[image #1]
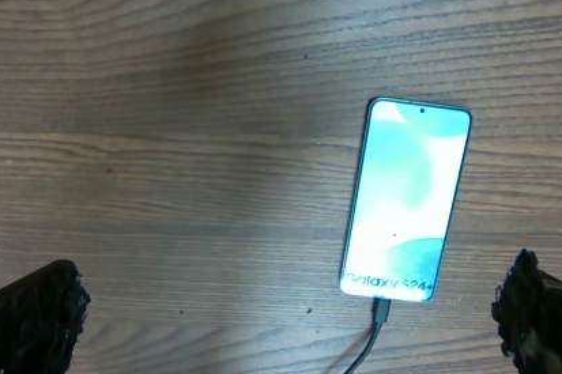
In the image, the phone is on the right.
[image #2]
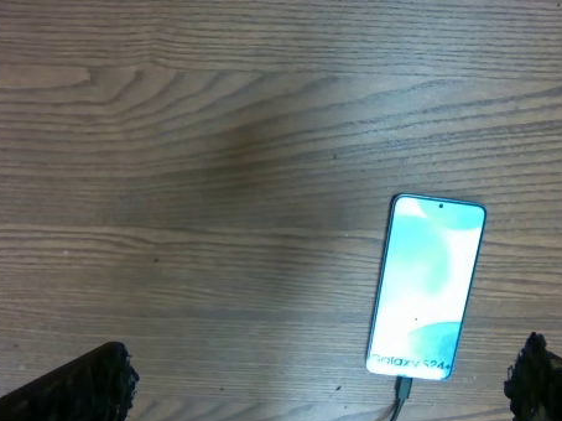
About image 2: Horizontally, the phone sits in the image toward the right.
